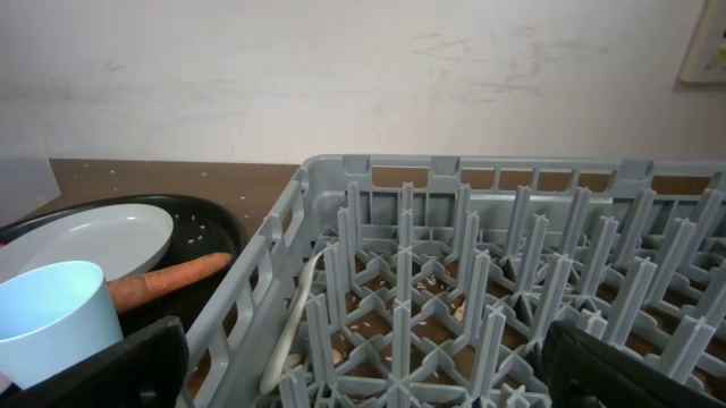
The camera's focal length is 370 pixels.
What's the z-distance of the spot at (262, 170) from the camera? A rough figure will do. Tell me briefly.
Answer:
Somewhere near 25 inches.
What's the z-distance of the spot at (306, 376) from the camera? A rough figure will do. Tell me briefly.
Answer:
Somewhere near 10 inches.
What's the z-distance of the spot at (336, 160) from the camera? A rough figure will do. Tell me briefly.
Answer:
Somewhere near 16 inches.
